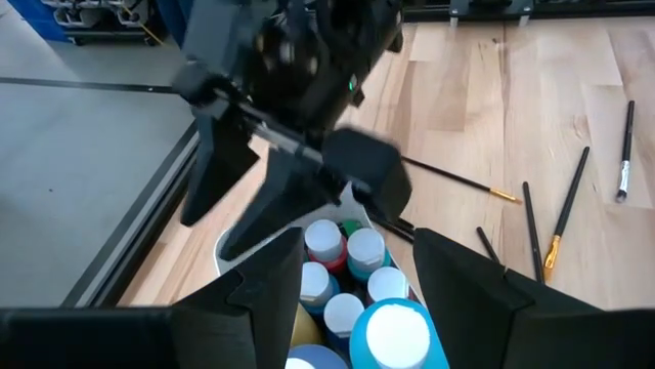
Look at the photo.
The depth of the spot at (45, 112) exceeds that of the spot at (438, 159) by 191.5 cm.
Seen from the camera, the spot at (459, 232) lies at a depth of 34.2 cm.
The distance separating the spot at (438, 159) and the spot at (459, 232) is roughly 10.0 cm.
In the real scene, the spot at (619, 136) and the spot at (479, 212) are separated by 19.4 cm, point to point.
